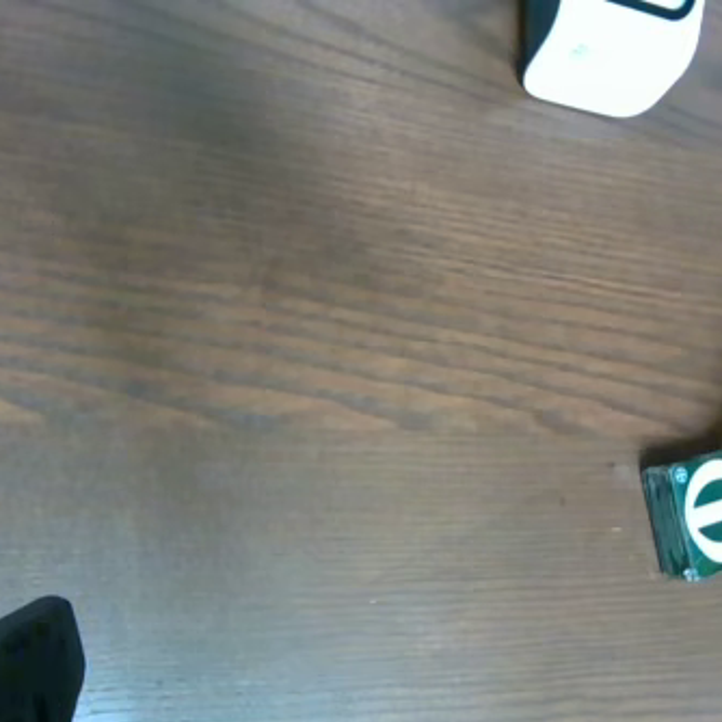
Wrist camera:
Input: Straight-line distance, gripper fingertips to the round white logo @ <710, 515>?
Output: Roughly 33.5 centimeters
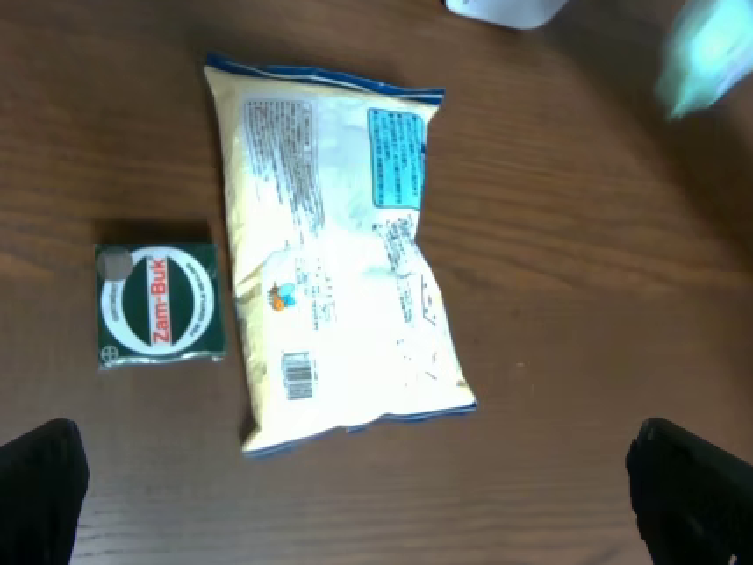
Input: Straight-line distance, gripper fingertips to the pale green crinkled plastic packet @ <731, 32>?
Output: Roughly 23.3 centimeters
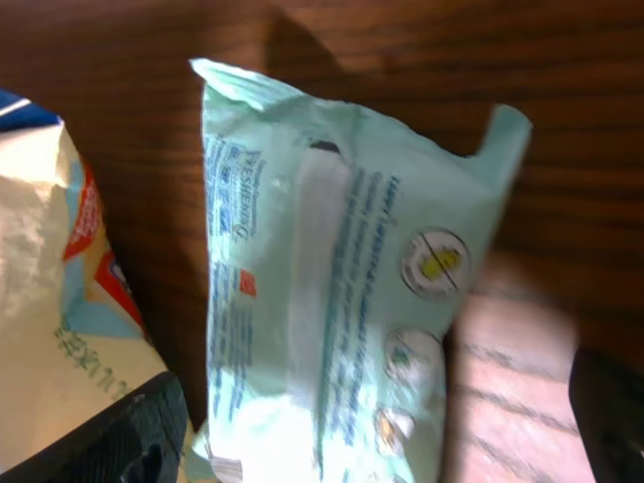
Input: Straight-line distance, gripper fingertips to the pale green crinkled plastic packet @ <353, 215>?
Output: Roughly 4.1 centimeters
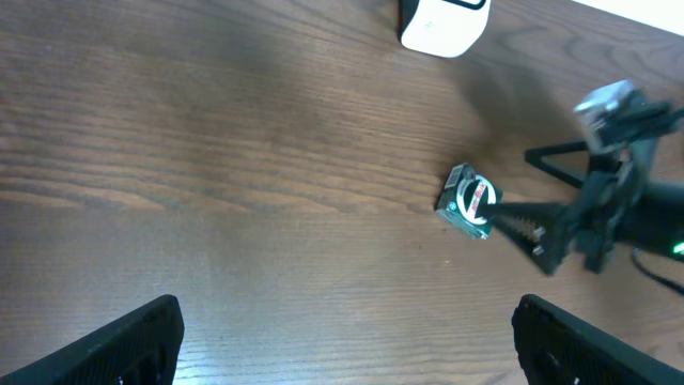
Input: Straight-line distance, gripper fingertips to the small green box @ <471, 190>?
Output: Roughly 32.6 centimeters
